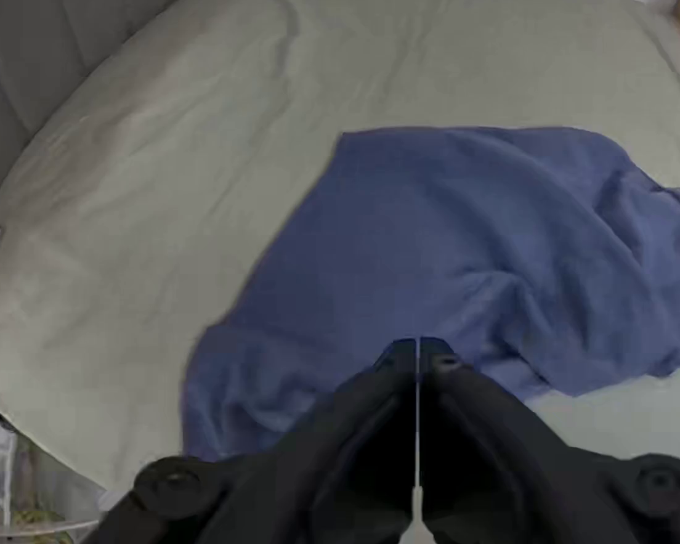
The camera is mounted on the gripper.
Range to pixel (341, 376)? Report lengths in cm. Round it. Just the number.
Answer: 21
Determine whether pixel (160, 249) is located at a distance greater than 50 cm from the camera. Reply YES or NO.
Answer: NO
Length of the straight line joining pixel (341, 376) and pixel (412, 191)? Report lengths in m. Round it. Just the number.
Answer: 0.16
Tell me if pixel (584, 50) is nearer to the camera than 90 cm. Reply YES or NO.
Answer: YES
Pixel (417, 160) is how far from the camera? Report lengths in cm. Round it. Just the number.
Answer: 29
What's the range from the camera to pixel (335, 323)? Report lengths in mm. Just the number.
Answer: 230
